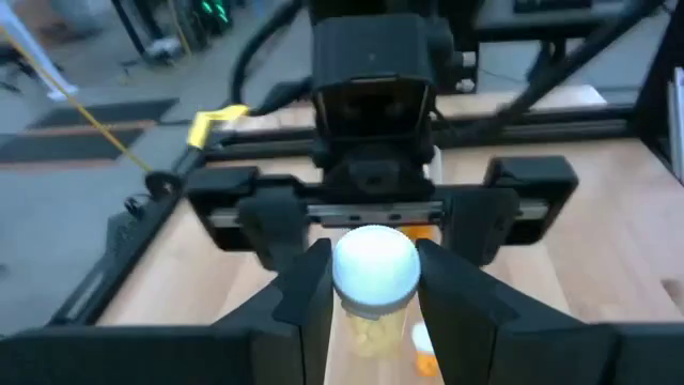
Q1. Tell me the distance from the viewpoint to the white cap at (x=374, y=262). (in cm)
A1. About 9.3 cm.

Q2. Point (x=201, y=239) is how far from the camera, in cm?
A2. Its depth is about 49.8 cm.

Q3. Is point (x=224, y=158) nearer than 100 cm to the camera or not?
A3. yes

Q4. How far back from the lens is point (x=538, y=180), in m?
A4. Close to 0.147 m.

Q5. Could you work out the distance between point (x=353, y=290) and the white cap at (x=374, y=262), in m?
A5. Looks like 0.009 m.

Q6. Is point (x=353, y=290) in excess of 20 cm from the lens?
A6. no

